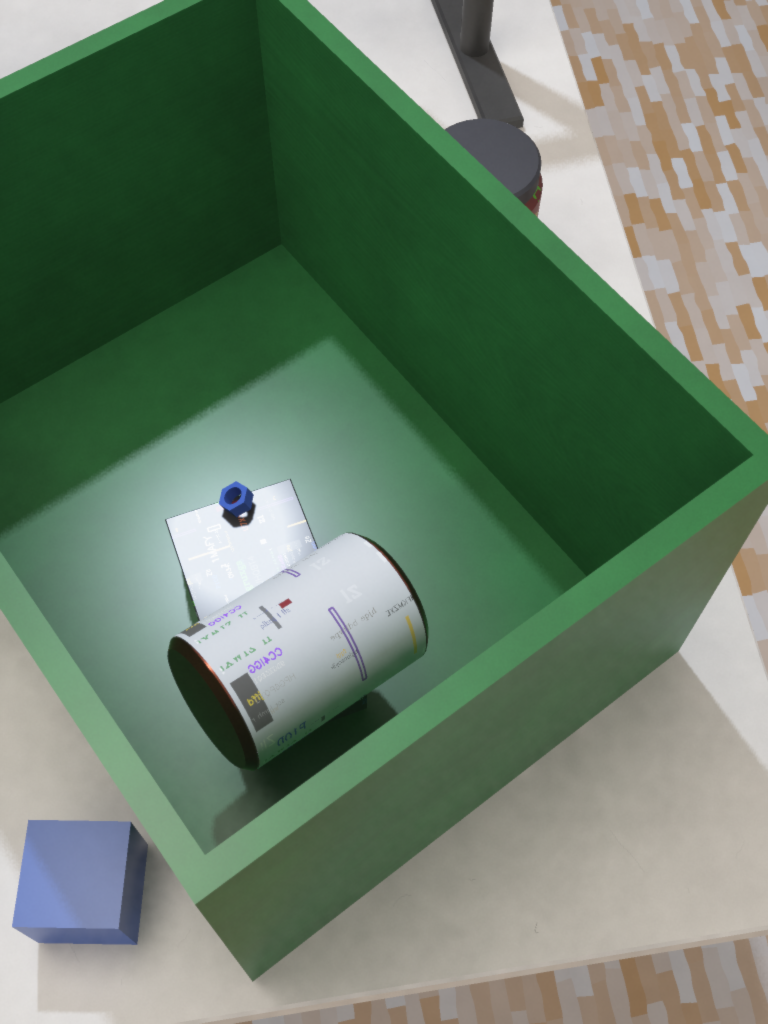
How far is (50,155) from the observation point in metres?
0.648

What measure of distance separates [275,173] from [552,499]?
281 mm

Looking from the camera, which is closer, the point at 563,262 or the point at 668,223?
the point at 563,262

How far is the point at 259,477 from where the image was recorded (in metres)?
0.748

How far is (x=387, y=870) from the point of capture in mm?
622

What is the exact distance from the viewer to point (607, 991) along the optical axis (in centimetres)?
131.1

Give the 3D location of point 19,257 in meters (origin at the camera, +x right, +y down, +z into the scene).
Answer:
(-0.210, -0.147, 0.689)

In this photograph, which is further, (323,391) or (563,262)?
(323,391)

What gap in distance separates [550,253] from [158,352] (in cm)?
32.8

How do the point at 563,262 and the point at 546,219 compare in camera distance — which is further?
the point at 546,219

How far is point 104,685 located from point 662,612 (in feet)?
1.042

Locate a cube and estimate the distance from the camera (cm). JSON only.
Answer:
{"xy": [81, 882], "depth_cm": 58.5}

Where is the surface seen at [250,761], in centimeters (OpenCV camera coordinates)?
(-6.2, 11.5, 55.2)

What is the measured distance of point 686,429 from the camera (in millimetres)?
538

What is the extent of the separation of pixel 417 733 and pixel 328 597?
129mm

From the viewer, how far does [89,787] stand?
0.659m

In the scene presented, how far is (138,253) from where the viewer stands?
0.751 meters

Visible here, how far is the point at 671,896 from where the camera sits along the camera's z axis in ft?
2.078

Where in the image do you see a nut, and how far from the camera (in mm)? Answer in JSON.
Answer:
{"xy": [233, 493], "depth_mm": 665}
